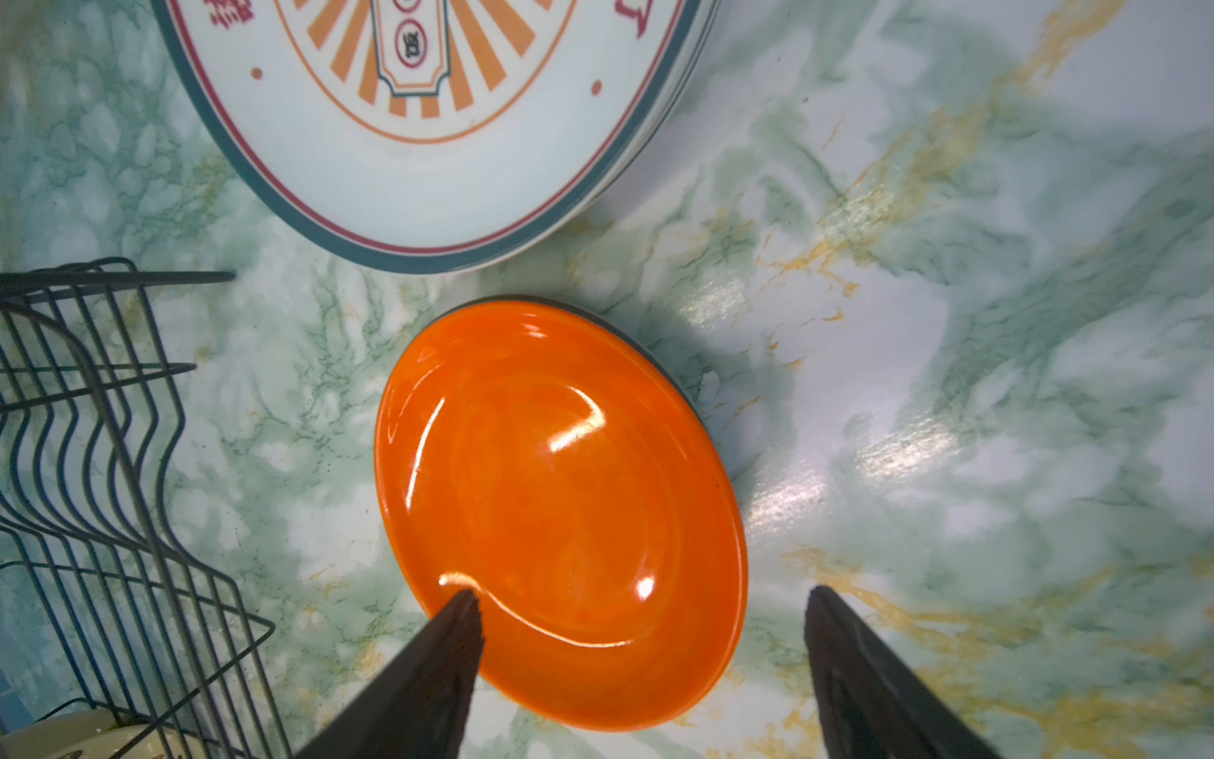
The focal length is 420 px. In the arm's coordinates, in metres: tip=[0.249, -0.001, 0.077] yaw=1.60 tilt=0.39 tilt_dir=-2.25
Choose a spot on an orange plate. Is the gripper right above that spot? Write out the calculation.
Orange plate: at (558, 501)
Where the gripper would land: (676, 507)
Offset right in the picture ≈ -0.048 m
Offset up in the picture ≈ -0.012 m
Picture right, in the arm's axes = (cos(yaw), sin(yaw)) = (cos(1.60), sin(1.60)) = (-0.029, 1.000)
Picture up, in the arm's axes = (-sin(yaw), cos(yaw)) = (-1.000, -0.029)
Move = offset right × picture right + offset up × picture up = -0.048 × (-0.029, 1.000) + (-0.012) × (-1.000, -0.029) = (0.013, -0.048) m
Target = tip + move = (0.249, -0.001) + (0.013, -0.048) = (0.262, -0.049) m
Length of the move = √(0.013² + (-0.048)²) = 0.050 m
Lined up (within 0.02 m)? 0.050 ≥ 0.02, so no
